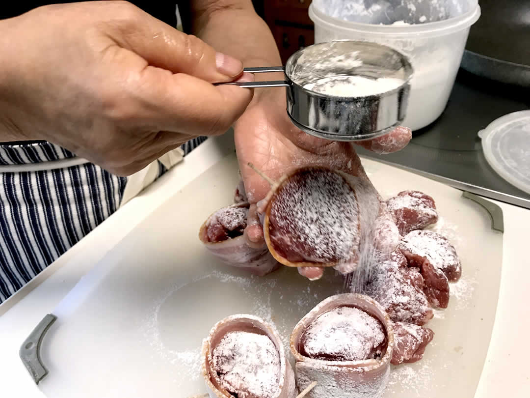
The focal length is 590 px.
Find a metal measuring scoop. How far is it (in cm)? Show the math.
Pixel: (342, 107)
Edges: (219, 83), (407, 93)
Span in pixels = sqrt((407 - 219)^2 + (93 - 83)^2) = 188 px
Physical span ≈ 11.9 cm
Distance = focal length * physical span / span in pixels = 590 * 11.9 / 188 = 37.3 cm
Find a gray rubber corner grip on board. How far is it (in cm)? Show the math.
Pixel: (34, 349)
Edges: (35, 383), (48, 313)
Span in pixels = sqrt((48 - 35)^2 + (383 - 313)^2) = 71 px
Physical span ≈ 5.2 cm
Distance = focal length * physical span / span in pixels = 590 * 5.2 / 71 = 43.2 cm
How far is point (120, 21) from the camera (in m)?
0.357
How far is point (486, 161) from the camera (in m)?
0.599
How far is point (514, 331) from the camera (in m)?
0.439
